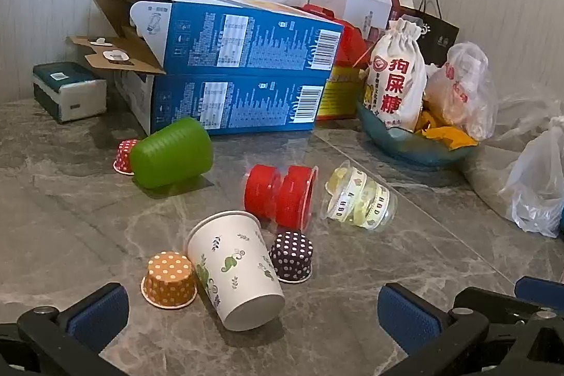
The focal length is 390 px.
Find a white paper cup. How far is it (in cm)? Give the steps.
Pixel: (234, 269)
Endpoints: (214, 214), (254, 328)
Span in pixels = sqrt((254 - 214)**2 + (328 - 214)**2) = 121 px
Actual span ~ 9.9 cm
Distance from the camera = focal length * actual span / span in pixels = 390 * 9.9 / 121 = 31.9 cm
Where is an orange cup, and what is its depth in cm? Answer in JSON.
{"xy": [170, 280], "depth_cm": 30.3}
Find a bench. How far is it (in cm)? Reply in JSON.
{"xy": [45, 219], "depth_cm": 37.1}
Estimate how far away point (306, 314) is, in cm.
33.8
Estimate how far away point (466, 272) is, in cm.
42.7
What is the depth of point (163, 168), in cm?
44.0
